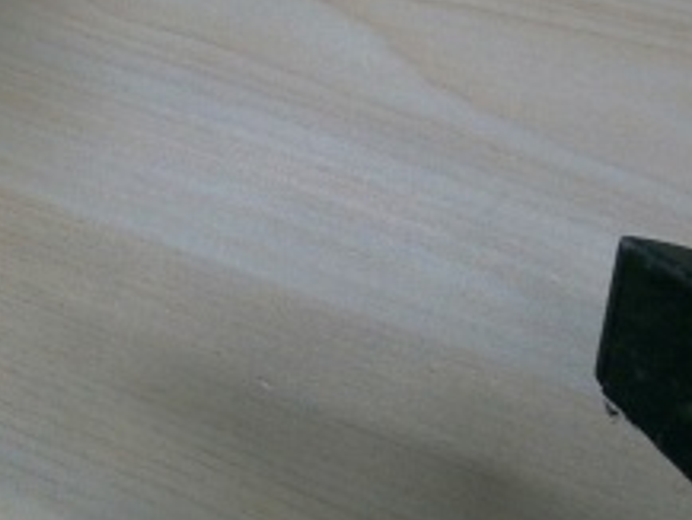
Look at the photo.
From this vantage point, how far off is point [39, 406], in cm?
12.8 cm.

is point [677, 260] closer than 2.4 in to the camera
No.

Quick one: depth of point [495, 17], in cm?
15.9 cm.

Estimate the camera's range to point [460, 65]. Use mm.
155 mm.

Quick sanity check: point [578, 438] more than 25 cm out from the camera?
No.

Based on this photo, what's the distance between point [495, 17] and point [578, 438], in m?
0.090 m.

